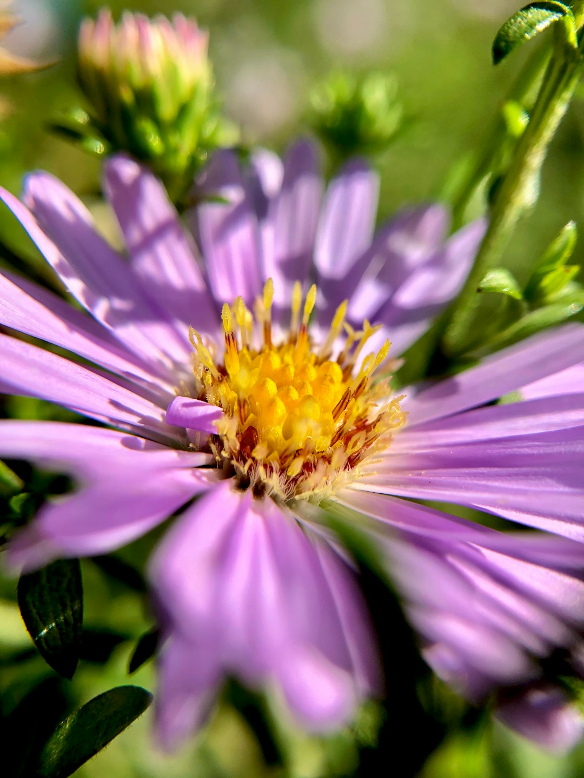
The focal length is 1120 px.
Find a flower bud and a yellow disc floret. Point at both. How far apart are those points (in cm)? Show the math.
Flower bud: pixel (150, 91), depth ≈ 5.6 cm
Yellow disc floret: pixel (293, 399), depth ≈ 5.5 cm
Difference across the image ≈ 1.7 cm
Depth difference = 5.6 - 5.5 = 0.1 cm
Straight-line distance = sqrt(difference across the image^2 + depth difference^2) = sqrt(1.7^2 + 0.1^2) = 1.7 cm
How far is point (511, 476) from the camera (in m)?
0.049
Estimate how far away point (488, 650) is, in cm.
3.8
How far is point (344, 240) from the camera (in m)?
0.062
